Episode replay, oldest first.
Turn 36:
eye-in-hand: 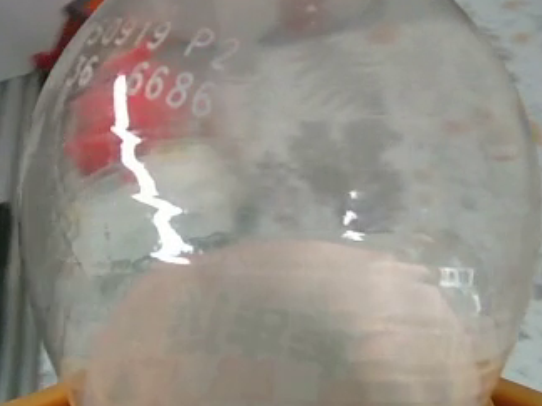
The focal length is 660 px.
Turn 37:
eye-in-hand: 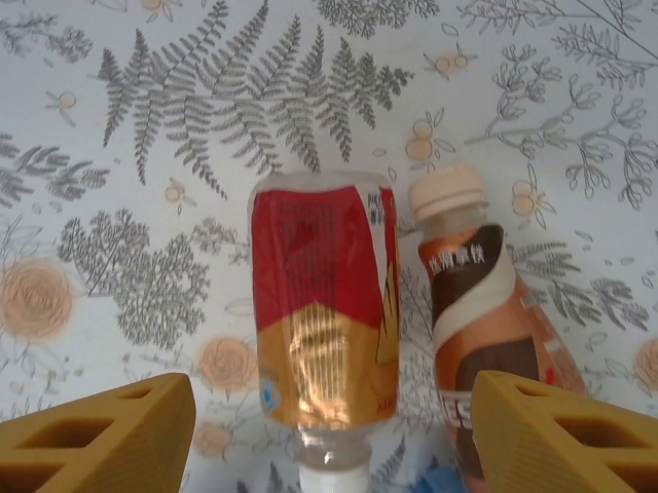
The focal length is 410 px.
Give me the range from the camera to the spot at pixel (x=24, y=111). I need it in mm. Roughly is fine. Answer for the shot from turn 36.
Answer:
741
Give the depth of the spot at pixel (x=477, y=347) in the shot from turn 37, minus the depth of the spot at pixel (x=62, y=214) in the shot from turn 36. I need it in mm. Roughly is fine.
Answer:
93
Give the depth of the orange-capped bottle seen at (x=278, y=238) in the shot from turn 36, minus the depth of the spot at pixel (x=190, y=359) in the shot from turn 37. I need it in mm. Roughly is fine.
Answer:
-152
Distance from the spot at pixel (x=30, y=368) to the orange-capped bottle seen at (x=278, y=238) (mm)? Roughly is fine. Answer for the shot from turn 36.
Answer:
514
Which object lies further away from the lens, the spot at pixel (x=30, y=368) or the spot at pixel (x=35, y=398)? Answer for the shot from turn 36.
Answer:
spot at pixel (x=30, y=368)
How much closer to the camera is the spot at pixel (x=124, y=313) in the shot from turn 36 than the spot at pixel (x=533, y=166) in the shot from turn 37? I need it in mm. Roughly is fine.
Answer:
142
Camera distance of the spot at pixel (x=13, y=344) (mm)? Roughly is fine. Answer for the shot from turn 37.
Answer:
209
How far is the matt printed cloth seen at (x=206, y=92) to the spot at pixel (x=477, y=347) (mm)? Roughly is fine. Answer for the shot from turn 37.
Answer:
174
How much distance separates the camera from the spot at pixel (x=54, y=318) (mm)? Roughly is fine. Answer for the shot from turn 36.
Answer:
62
